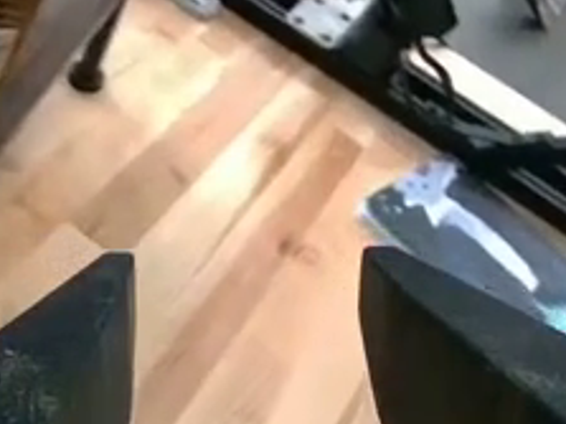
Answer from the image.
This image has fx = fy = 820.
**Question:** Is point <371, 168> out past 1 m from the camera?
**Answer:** No

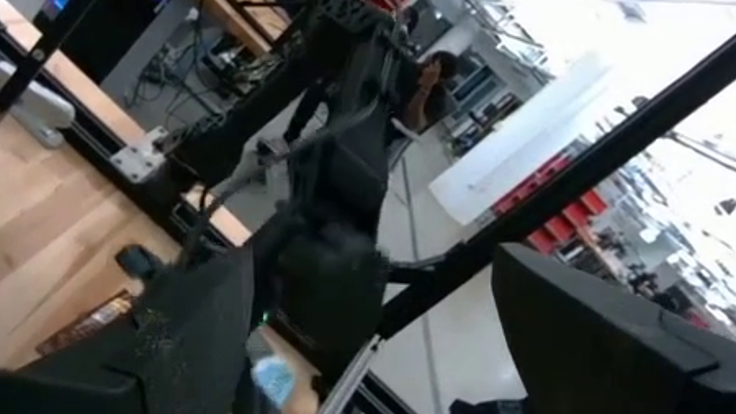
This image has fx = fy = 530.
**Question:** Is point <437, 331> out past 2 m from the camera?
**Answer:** Yes

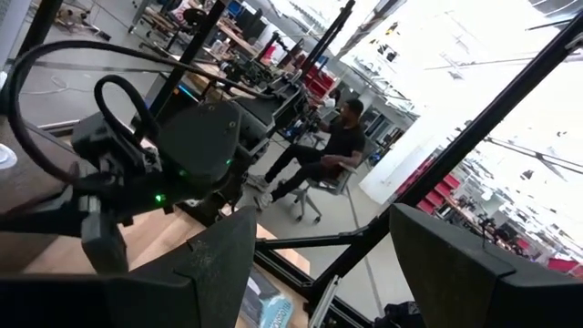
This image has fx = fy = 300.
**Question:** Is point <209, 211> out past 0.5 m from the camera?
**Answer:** Yes

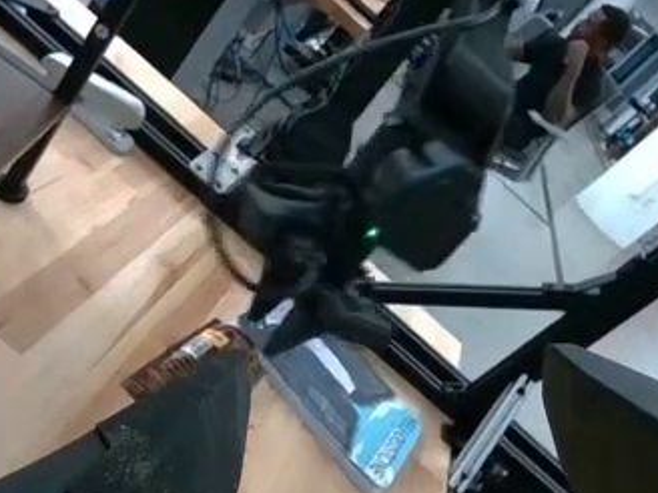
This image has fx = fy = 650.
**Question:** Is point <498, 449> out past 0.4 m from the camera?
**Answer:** Yes

